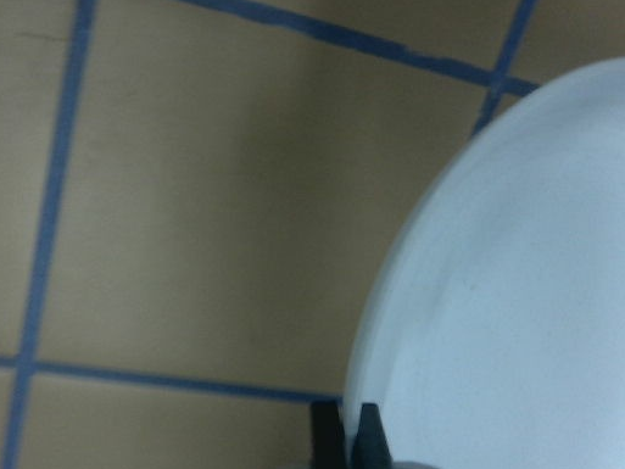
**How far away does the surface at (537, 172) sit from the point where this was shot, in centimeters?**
17.5 centimeters

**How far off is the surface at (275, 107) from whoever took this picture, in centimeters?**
32.9 centimeters

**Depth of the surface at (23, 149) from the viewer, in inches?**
12.2 inches

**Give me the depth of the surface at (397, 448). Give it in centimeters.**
17.9 centimeters

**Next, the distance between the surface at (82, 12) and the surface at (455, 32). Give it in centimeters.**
20.7 centimeters

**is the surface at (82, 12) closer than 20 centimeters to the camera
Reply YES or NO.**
NO

